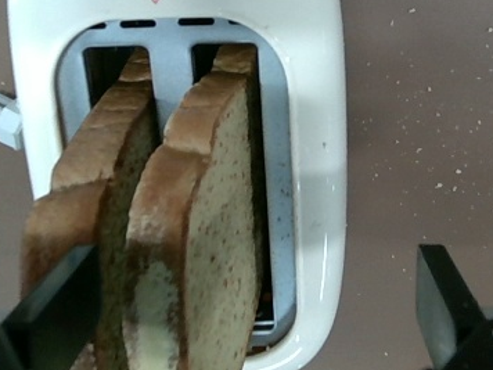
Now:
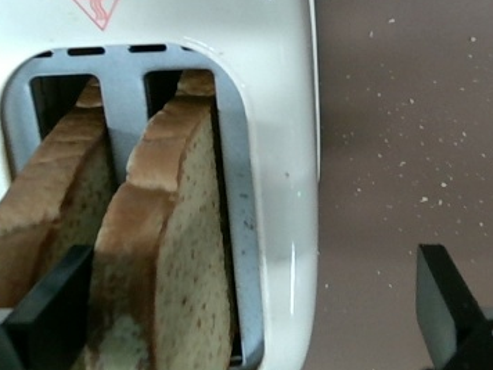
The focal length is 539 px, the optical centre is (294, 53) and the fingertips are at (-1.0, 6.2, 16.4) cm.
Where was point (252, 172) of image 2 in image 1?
[291, 142]
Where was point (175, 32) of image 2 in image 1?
[223, 6]
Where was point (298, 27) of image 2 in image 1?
[336, 6]
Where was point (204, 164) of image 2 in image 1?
[236, 134]
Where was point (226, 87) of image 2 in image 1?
[269, 60]
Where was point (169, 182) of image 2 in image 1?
[203, 145]
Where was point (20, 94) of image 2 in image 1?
[73, 64]
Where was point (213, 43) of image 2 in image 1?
[260, 17]
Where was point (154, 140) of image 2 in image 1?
[190, 108]
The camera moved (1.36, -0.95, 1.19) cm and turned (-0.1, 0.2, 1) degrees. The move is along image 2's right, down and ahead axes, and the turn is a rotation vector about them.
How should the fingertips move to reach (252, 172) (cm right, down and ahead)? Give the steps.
In image 1: (291, 142)
Lens distortion: small
With the camera's turn undone = (291, 142) rotated by (0.1, -0.2, -1) degrees = (291, 141)
Parallax in x = 291 - 252 = 39 px
Pixels from centre = 291 - 294 = -3 px
Depth = (focal length · move right - pixels from centre · move ahead) / parallax = (539 · 1.36 - (-3) · 1.19) / 39 = (733.04 - (-3.57)) / 39 = 736.61 / 39 = 18.9 cm
Right of the camera = (x - centre x) · depth / focal length = (252 - 294) · 18.9 / 539 = -1.5 cm
Down from the camera = (y - centre y) · depth / focal length = (172 - 53) · 18.9 / 539 = 4.2 cm
From the fingertips = (right, down, depth) - fingertips = (-1.5, 4.2, 18.9) - (-1.0, 6.2, 16.4) = (-0.5, -2.0, 2.5) cm
Is that point where the fingertips would close? no
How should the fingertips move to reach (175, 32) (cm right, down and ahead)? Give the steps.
In image 1: (223, 6)
Lens distortion: small
With the camera's turn undone = (223, 6) rotated by (0.1, -0.2, -1) degrees = (220, 6)
Parallax in x = 220 - 175 = 45 px
Pixels from centre = 220 - 294 = -74 px
Depth = (focal length · move right - pixels from centre · move ahead) / parallax = (539 · 1.36 - (-74) · 1.19) / 45 = (733.04 - (-88.06)) / 45 = 821.1 / 45 = 18.2 cm
Right of the camera = (x - centre x) · depth / focal length = (175 - 294) · 18.2 / 539 = -4.0 cm
Down from the camera = (y - centre y) · depth / focal length = (32 - 53) · 18.2 / 539 = -0.7 cm
From the fingertips = (right, down, depth) - fingertips = (-4.0, -0.7, 18.2) - (-1.0, 6.2, 16.4) = (-3.0, -6.9, 1.8) cm
Is that point where the fingertips would close? no
